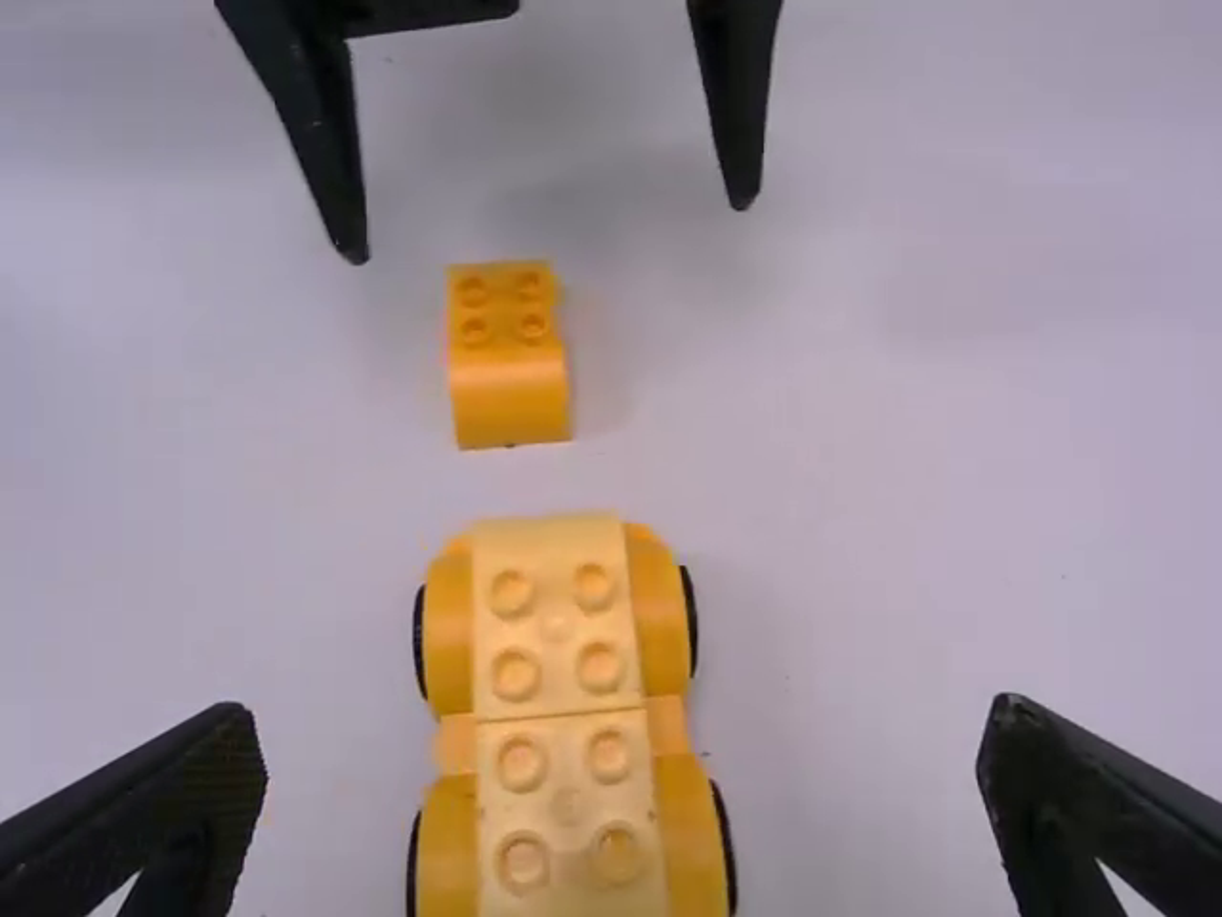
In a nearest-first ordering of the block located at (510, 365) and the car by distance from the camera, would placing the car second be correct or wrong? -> Wrong
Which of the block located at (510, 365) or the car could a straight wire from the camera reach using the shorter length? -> The car
